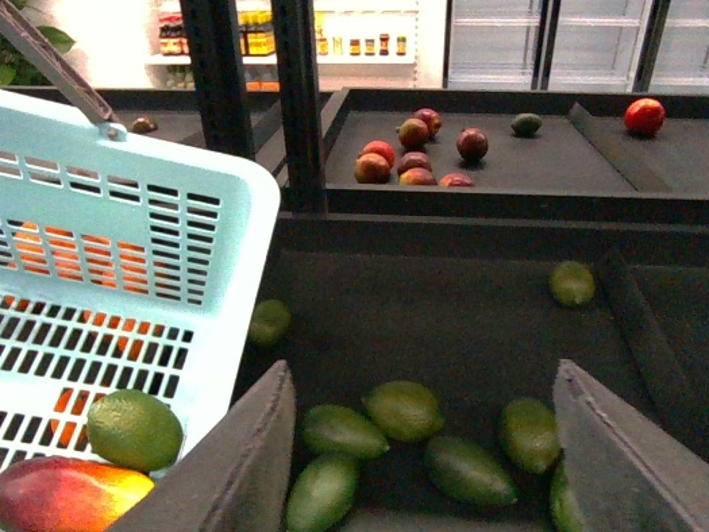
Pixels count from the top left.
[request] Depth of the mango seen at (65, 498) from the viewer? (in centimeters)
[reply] Along the camera's viewing axis, the mango seen at (65, 498) is 37.9 centimeters out.
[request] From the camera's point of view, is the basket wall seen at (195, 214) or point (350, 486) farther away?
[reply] Of point (350, 486) and the basket wall seen at (195, 214), the more remote from the camera is point (350, 486).
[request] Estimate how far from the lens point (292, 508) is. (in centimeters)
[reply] Point (292, 508) lies at roughly 50.8 centimeters from the camera.
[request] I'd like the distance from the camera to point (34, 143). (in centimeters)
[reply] The depth at point (34, 143) is 39.0 centimeters.
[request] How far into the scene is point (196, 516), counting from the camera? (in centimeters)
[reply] Point (196, 516) has a depth from the camera of 6.6 centimeters.
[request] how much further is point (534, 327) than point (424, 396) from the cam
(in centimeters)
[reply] The additional distance from the camera to point (534, 327), beyond point (424, 396), is 16.9 centimeters.
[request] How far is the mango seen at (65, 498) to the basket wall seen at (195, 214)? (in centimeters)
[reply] The distance of the mango seen at (65, 498) from the basket wall seen at (195, 214) is about 22.7 centimeters.
